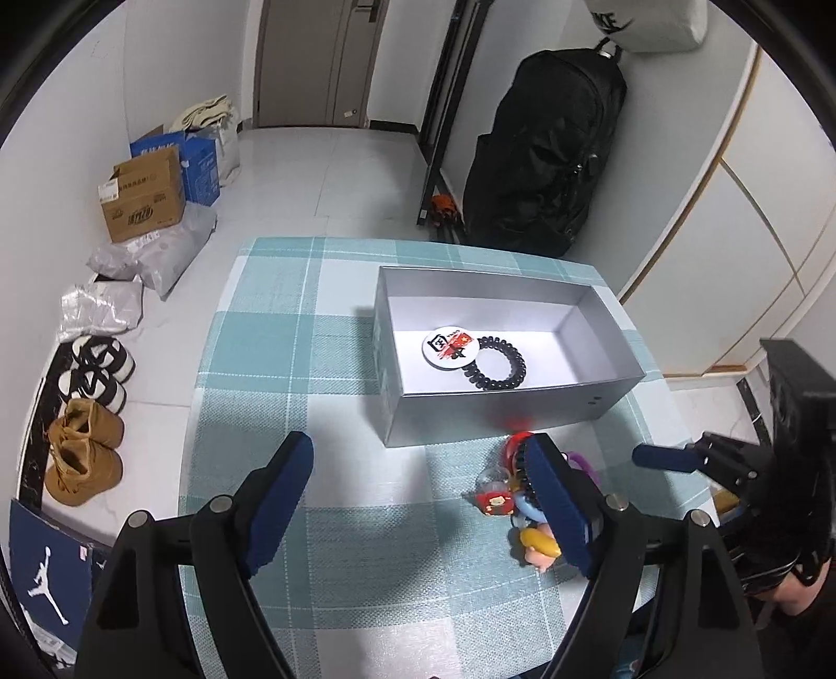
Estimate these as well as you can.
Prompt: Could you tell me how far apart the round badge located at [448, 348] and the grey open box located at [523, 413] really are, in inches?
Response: 3.0 inches

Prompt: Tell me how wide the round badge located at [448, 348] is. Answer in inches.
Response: 1.7 inches

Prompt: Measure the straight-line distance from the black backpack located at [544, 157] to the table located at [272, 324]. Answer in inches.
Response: 17.5 inches

